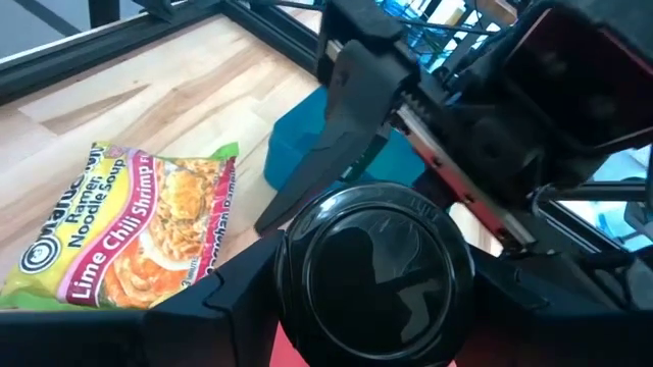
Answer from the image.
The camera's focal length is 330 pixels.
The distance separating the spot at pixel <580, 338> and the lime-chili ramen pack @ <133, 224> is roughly 237 mm.
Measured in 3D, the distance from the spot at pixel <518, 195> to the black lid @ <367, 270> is 93 mm.
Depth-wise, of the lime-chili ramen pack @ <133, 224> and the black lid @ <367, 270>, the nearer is the black lid.
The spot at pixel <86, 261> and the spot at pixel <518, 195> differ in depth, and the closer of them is the spot at pixel <518, 195>.
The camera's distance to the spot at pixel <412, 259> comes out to 71 mm.
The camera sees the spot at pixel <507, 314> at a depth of 64 mm.
